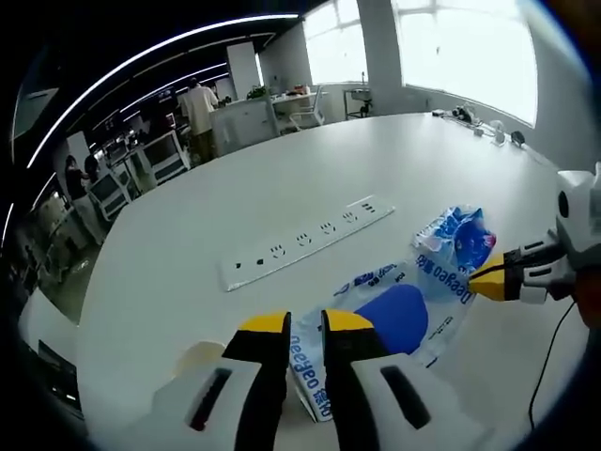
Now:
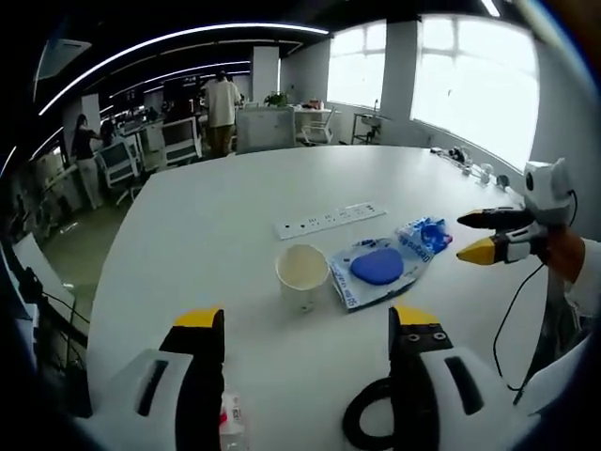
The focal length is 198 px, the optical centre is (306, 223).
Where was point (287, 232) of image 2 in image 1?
[239, 276]
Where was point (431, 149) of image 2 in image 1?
[433, 113]
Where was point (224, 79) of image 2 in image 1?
[198, 85]
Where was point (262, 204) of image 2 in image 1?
[214, 230]
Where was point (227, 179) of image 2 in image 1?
[185, 200]
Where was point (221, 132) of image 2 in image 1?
[205, 138]
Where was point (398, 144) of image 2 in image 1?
[395, 112]
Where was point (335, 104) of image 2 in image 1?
[321, 86]
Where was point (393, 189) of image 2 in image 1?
[399, 168]
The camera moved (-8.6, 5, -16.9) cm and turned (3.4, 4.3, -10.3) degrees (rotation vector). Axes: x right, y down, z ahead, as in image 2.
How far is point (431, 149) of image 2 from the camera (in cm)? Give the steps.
Match in image 1: (433, 113)
Lens distortion: too large to triangulate
Depth by eye ≈ 125.2 cm
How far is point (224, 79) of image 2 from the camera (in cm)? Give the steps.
Match in image 1: (198, 85)
Lens distortion: too large to triangulate
Depth by eye ≈ 185.7 cm
